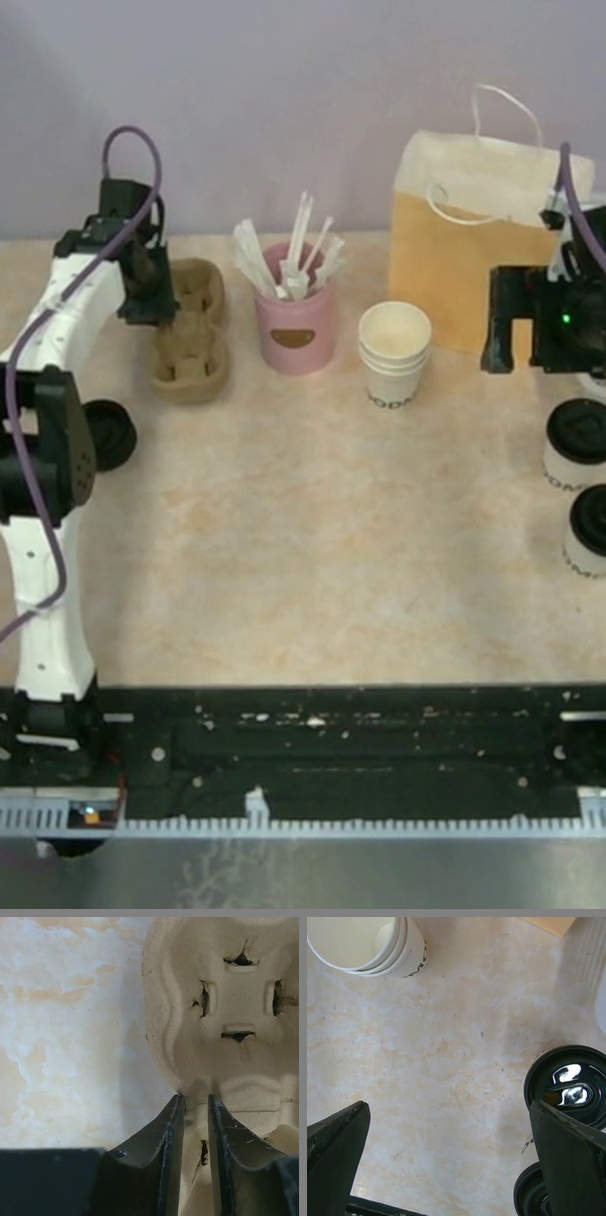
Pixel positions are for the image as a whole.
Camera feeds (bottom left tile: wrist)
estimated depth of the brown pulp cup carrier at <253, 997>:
15.7 centimeters
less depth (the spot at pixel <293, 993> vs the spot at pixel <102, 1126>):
the spot at pixel <293, 993>
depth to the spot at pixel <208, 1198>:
18.4 centimeters
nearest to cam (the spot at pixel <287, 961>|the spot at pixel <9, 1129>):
the spot at pixel <287, 961>
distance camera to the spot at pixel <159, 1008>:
13.0 centimeters
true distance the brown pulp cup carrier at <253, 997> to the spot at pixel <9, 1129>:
21.8 centimeters
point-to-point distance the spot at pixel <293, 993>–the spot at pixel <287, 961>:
1.7 centimeters
